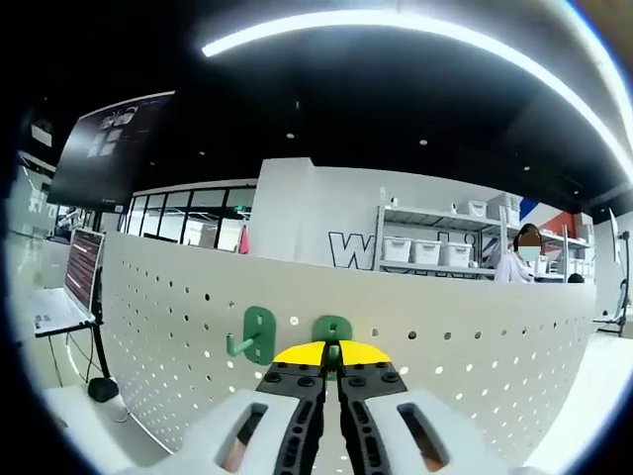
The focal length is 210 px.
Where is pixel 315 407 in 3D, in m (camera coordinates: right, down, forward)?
(-0.004, 0.052, 0.052)

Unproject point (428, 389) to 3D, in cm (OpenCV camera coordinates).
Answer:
(6.9, 10.1, 10.7)

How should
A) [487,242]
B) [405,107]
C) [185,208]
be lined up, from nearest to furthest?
[405,107]
[487,242]
[185,208]

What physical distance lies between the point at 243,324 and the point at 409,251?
207.0 cm

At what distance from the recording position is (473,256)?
2353 millimetres

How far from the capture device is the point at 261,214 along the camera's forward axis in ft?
8.88

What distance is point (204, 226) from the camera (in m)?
3.62

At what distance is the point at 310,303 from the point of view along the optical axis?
0.13 metres

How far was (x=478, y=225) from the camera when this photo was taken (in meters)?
2.06

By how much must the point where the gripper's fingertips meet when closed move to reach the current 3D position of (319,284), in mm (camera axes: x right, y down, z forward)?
(-17, -30, 1)

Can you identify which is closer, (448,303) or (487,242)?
(448,303)

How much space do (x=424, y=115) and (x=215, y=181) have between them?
3.76 meters

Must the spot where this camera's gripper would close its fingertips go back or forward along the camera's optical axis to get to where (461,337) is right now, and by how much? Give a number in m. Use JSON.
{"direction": "back", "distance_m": 0.018}

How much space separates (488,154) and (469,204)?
783mm

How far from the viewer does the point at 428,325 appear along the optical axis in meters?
0.12

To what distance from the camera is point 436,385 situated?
0.350ft

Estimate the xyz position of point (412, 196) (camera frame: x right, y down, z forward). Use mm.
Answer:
(1118, -626, 2582)

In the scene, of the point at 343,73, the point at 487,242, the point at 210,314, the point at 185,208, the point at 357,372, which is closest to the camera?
the point at 357,372

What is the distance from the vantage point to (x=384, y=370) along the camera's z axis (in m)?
0.07

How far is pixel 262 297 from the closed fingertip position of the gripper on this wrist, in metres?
0.06

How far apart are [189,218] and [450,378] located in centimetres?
472.2

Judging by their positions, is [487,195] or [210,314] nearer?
[210,314]

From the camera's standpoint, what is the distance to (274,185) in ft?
9.10

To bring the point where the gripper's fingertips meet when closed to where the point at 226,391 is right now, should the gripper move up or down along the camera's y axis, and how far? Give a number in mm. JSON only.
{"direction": "down", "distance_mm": 70}

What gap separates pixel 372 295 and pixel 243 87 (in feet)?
8.00

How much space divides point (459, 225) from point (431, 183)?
0.73 m

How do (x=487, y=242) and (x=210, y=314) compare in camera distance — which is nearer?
(x=210, y=314)
